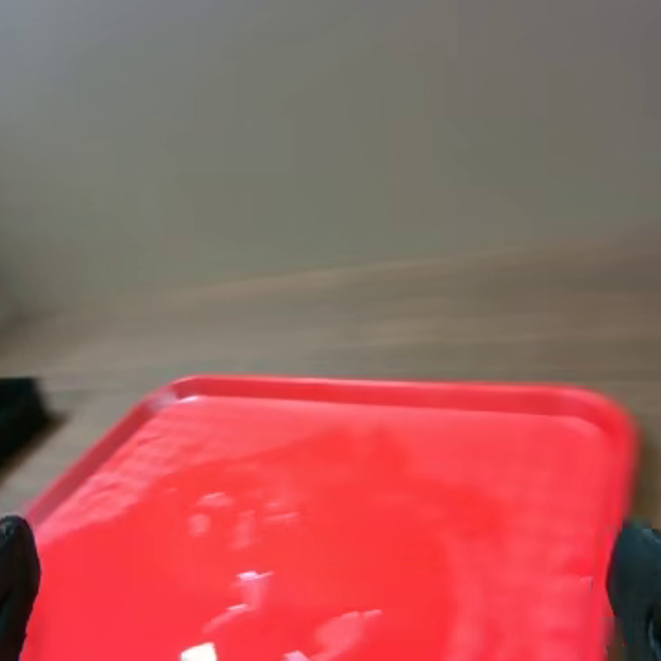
| claw tip to the red tray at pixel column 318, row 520 distance (centimeters) | 28.0 |
